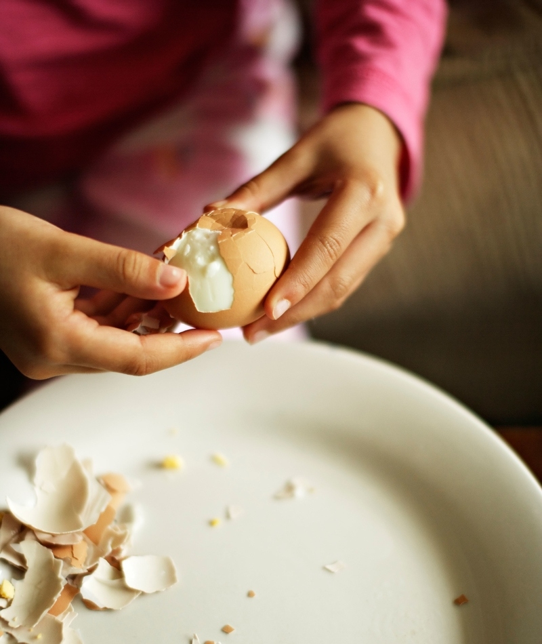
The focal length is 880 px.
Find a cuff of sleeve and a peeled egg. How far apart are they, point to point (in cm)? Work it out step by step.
Cuff of sleeve: pixel (390, 106), depth ~ 37.6 cm
Peeled egg: pixel (225, 268), depth ~ 30.0 cm
Offset across the image ~ 9.9 cm
Depth offset = 37.6 - 30.0 = 7.6 cm
Distance = sqrt(offset across the image**2 + depth offset**2) = sqrt(9.9**2 + 7.6**2) = 12.5 cm
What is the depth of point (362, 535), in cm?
33.2
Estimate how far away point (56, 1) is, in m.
0.39
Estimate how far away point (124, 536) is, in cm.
32.4
